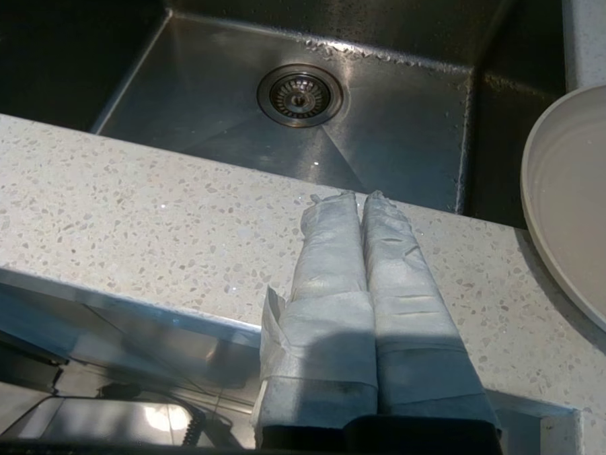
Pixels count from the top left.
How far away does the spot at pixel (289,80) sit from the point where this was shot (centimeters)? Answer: 62.7 centimeters
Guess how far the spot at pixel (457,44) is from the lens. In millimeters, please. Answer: 598 millimeters
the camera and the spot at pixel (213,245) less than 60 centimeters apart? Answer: Yes
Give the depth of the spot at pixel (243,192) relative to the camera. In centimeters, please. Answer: 26.3 centimeters
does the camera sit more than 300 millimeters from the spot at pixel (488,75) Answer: Yes
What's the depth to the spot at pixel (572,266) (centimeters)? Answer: 23.9 centimeters
